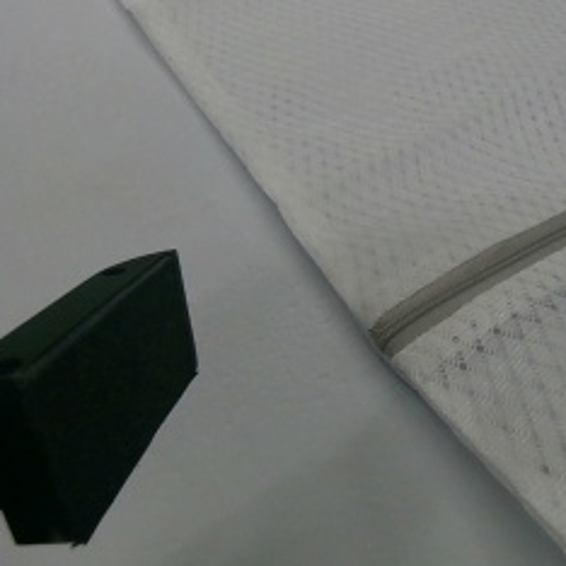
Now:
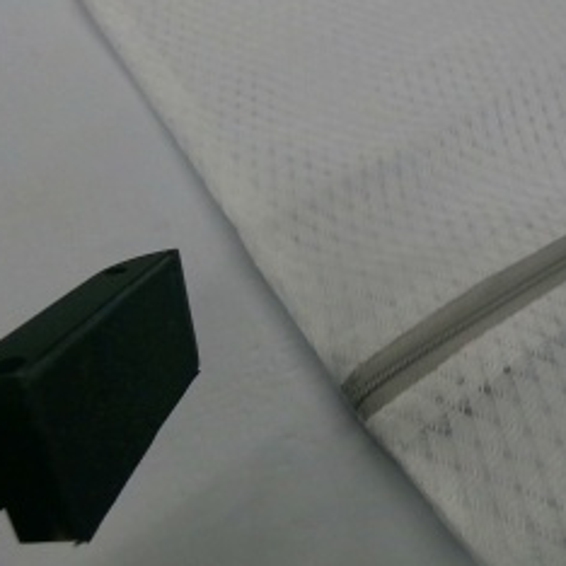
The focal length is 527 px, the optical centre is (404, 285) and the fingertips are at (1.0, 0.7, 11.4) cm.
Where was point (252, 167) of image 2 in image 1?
[289, 156]
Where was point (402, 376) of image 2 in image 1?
[422, 320]
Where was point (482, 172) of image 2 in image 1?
[490, 162]
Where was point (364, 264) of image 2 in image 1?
[388, 234]
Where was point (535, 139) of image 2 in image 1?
[537, 134]
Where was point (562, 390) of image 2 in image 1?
[561, 330]
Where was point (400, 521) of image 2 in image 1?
[421, 440]
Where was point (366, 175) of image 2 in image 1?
[388, 163]
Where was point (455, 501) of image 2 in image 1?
[470, 420]
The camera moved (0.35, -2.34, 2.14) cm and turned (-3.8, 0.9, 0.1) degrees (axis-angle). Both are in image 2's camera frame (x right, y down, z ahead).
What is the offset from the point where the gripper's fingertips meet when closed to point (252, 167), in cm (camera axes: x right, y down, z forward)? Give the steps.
Same point in image 1: (289, 156)
Lens distortion: small
With the camera's turn undone = (289, 156) rotated by (3.8, -0.9, -0.1) degrees = (278, 118)
Shift in y = 118 − 167 = -49 px
Pixels from centre = 118 − 285 = -167 px
Depth = (focal length × move down − pixels from centre × move ahead) / shift = (527 × (-2.34) − (-167) × 2.14) / (-49) = (-1233.18 − (-357.38)) / (-49) = -875.8 / (-49) = 17.9 cm
Right of the camera = (x − centre x) × depth / focal length = (252 − 404) × 17.9 / 527 = -5.2 cm
Down from the camera = (y − centre y) × depth / focal length = (167 − 285) × 17.9 / 527 = -4.0 cm
Offset = (right, down, depth) − fingertips = (-5.2, -4.0, 17.9) − (1.0, 0.7, 11.4) = (-6.2, -4.7, 6.5) cm
If I closed now, would that point be between the fingertips? no
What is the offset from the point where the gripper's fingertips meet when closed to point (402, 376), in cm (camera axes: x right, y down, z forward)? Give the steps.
Same point in image 1: (422, 320)
Lens distortion: small
With the camera's turn undone = (422, 320) rotated by (3.8, -0.9, -0.1) degrees = (414, 285)
Shift in y = 285 − 376 = -91 px
Pixels from centre = 285 − 285 = 0 px
Depth = (focal length × move down − pixels from centre × move ahead) / shift = (527 × (-2.34) − 0 × 2.14) / (-91) = (-1233.18 − 0) / (-91) = -1233.18 / (-91) = 13.6 cm
Right of the camera = (x − centre x) × depth / focal length = (402 − 404) × 13.6 / 527 = -0.1 cm
Down from the camera = (y − centre y) × depth / focal length = (376 − 285) × 13.6 / 527 = 2.3 cm
Offset = (right, down, depth) − fingertips = (-0.1, 2.3, 13.6) − (1.0, 0.7, 11.4) = (-1.1, 1.6, 2.2) cm
If I closed now, would that point be between the fingertips? no
